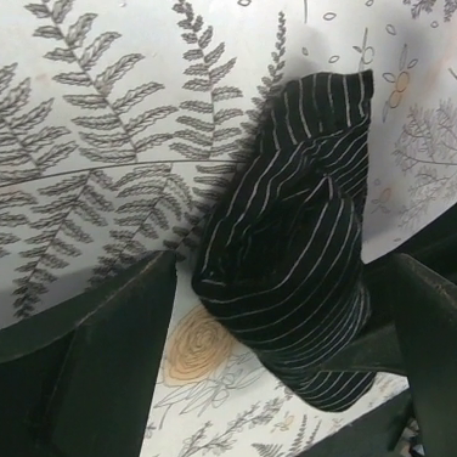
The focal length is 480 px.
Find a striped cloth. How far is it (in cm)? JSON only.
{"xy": [278, 261], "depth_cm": 14.4}
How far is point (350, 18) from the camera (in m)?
0.166
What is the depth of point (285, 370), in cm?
16.2
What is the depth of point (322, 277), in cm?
14.4
